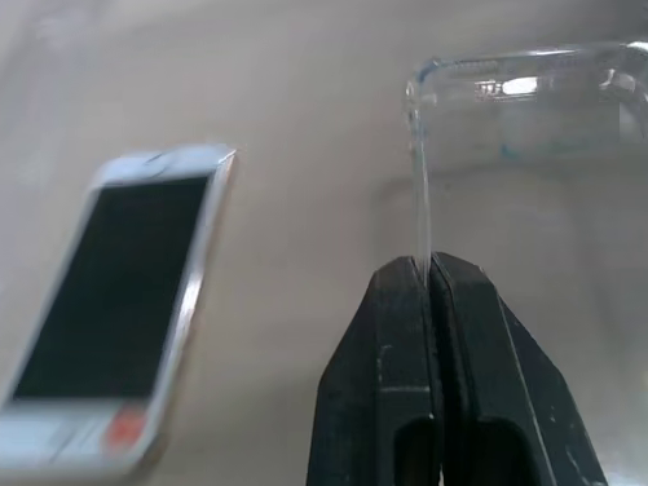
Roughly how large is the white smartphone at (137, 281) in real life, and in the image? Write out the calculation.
Physical size ≈ 12.1 cm
Opposite edges: (51, 477), (197, 147)
Size in pixels = √((197 - 51)² + (477 - 147)²) = 361 px
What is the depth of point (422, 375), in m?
0.064
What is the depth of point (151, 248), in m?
0.177
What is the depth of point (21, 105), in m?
0.248
